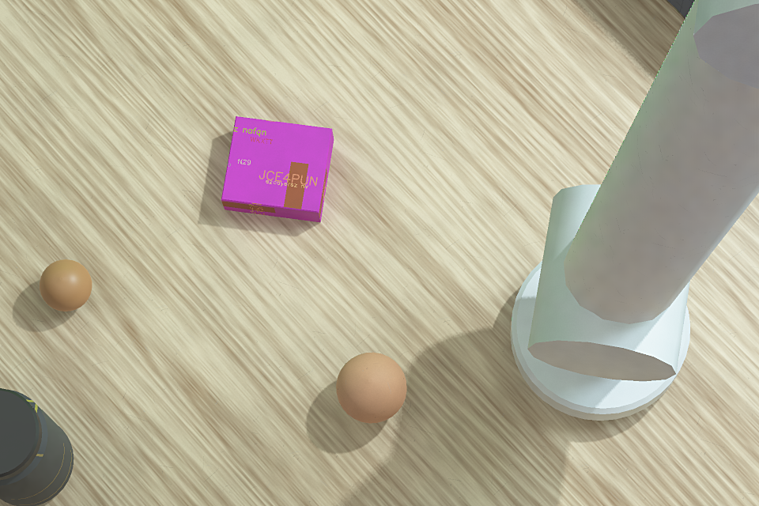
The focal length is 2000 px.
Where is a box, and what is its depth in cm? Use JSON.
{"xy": [277, 169], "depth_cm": 165.3}
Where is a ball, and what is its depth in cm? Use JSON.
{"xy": [66, 285], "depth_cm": 162.0}
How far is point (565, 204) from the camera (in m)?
1.466
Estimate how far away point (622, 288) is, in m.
1.329
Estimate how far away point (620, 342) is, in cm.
141.2
